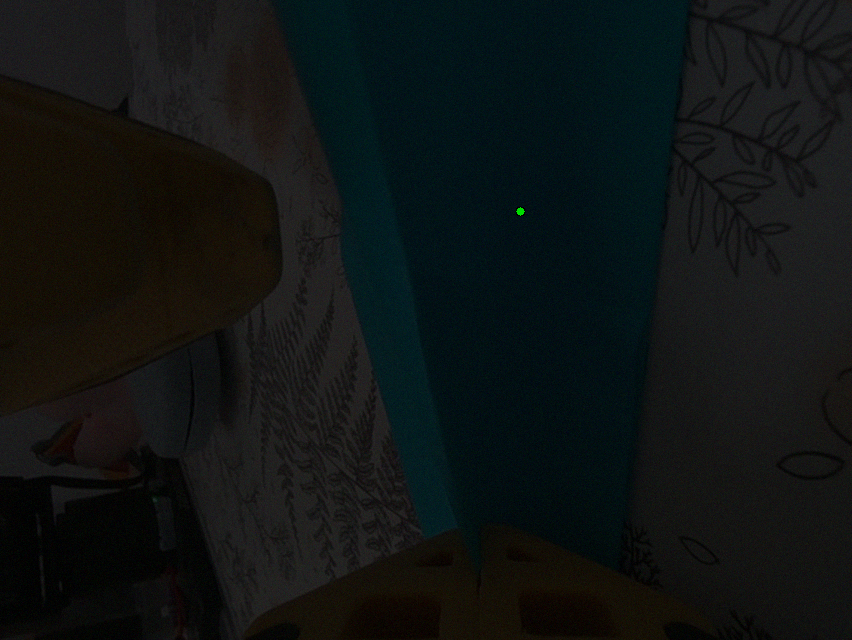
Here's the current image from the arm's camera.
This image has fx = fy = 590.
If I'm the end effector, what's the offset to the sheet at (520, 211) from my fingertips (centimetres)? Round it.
Right 1 cm, up 5 cm, forward 1 cm.
